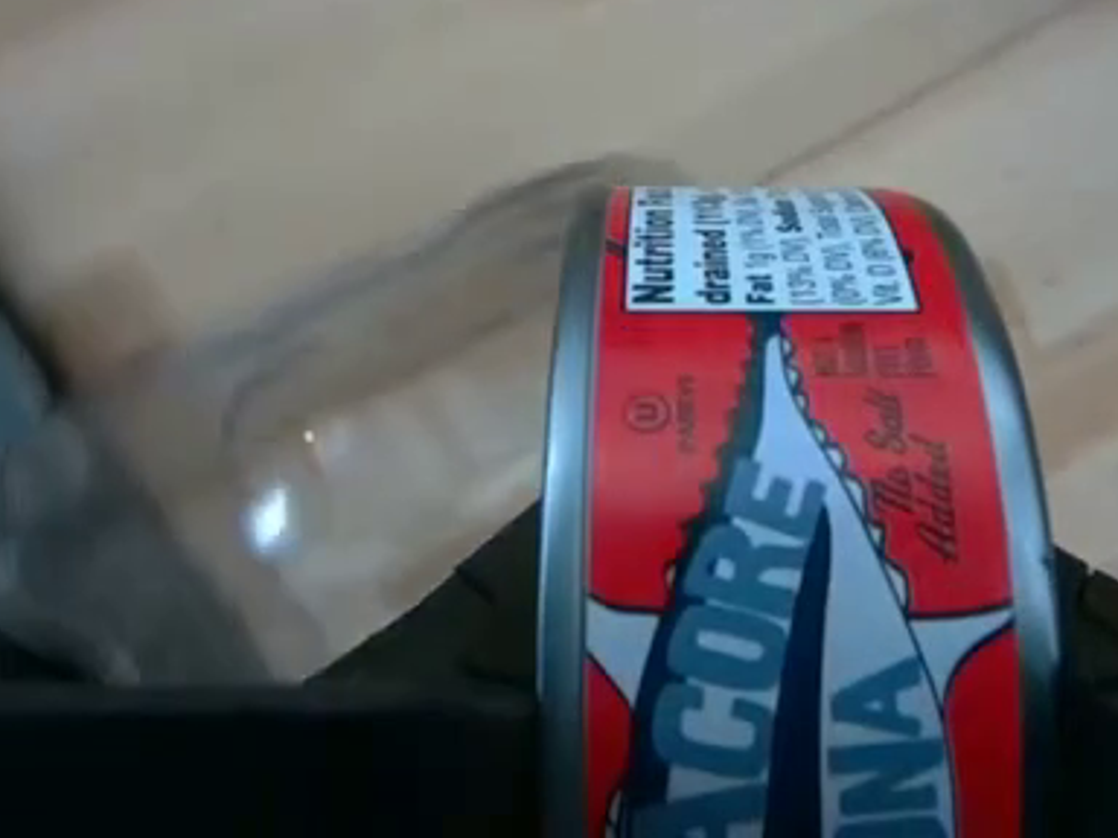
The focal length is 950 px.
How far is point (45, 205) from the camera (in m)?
0.277
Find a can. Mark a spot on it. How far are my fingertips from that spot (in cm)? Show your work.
Where the fingertips would meet: pixel (747, 488), depth ≈ 11.0 cm
Can: pixel (799, 650), depth ≈ 6.1 cm
Forward = object depth - fingertip depth = 6.1 - 11.0 = -4.9 cm
Right of the fingertips ≈ -0.1 cm
Down from the fingertips ≈ 0.2 cm
Distance = √(forward² + right² + down²) = √((-4.9)² + (-0.1)² + 0.2²) = 4.9 cm
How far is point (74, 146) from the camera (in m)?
0.277
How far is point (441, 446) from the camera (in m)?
0.304
